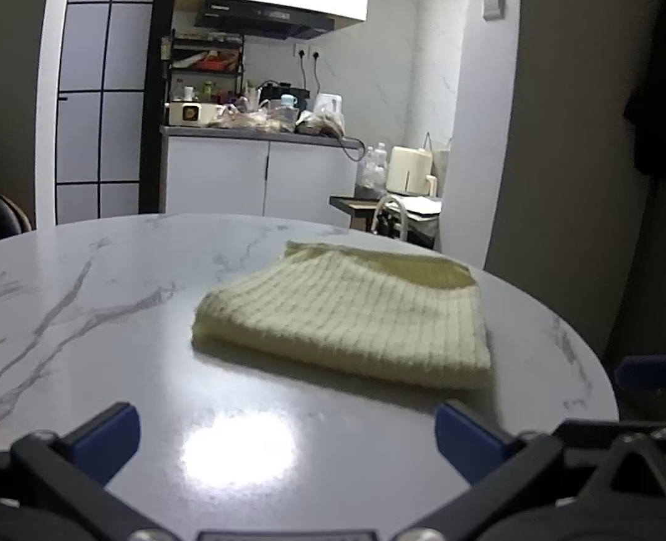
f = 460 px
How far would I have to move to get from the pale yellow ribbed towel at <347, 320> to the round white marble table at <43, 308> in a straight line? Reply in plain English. Around 0.20 m, point to point.
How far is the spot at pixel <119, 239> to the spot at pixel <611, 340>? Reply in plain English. They're about 2.00 m apart.
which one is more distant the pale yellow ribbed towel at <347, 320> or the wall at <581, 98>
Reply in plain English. The wall is further away.
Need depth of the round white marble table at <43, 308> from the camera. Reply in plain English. The camera is 0.27 m from the round white marble table at <43, 308>.
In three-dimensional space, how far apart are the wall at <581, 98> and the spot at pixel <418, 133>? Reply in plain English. About 1.62 m apart.
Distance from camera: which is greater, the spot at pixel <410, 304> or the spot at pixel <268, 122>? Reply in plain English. The farther one is the spot at pixel <268, 122>.
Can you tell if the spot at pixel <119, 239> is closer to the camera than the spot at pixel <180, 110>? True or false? true
